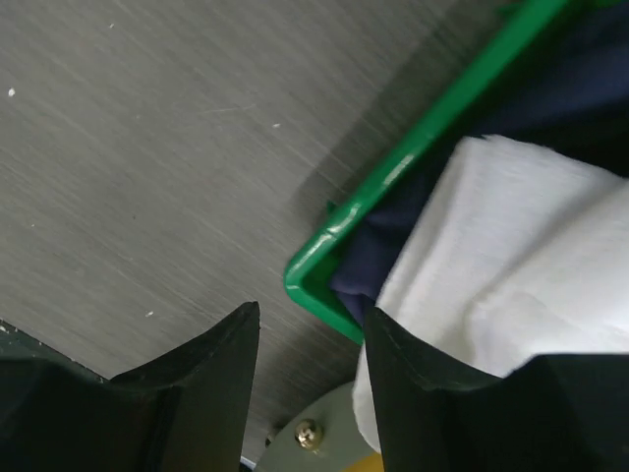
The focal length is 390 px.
Question: The spot at (121, 81) is it farther from camera than the spot at (503, 292)?
Answer: yes

Question: What distance is the spot at (163, 425) from the camera at?
Answer: around 6.1 cm

Question: How long would a straight line from the spot at (469, 288) to the spot at (242, 239) be?
Answer: around 17.8 cm

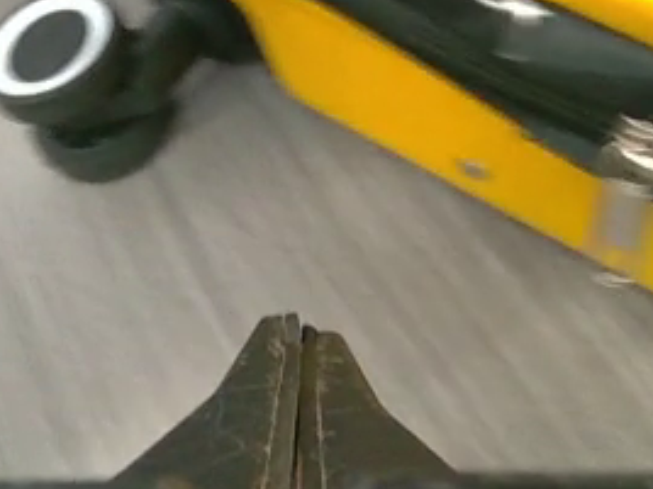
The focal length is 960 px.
Question: The spot at (637, 190) is it farther from camera than the spot at (261, 456)?
Answer: yes

Question: What distance is the spot at (227, 266) from the camera at?
Answer: around 32.1 cm

Question: How long would a straight line from the spot at (603, 25) to the spot at (157, 40) be?
Answer: around 19.3 cm

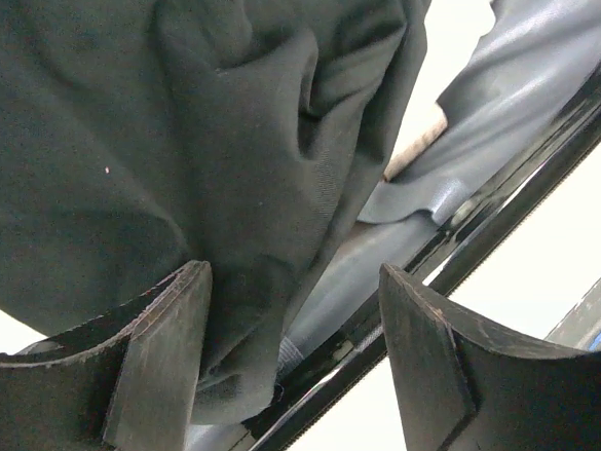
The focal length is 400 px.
Question: The spot at (378, 225) is it farther from camera than the spot at (364, 81)?
Answer: yes

Question: What distance is the spot at (382, 77) from the camera at?
Answer: around 16.2 cm

Question: How long would a straight line from the spot at (364, 81) to the spot at (318, 230) be?
Answer: around 6.1 cm

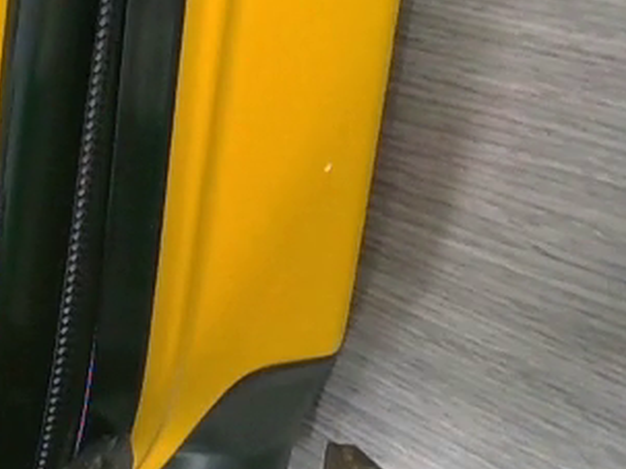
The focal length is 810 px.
Question: The spot at (259, 63) is it farther from camera than the spot at (79, 426)?
Answer: yes

Question: What distance is the spot at (226, 294) from the camera at?
Answer: around 17.1 cm

Question: How long would a straight line from the spot at (467, 265) to the spot at (259, 63) be?
Answer: around 8.9 cm

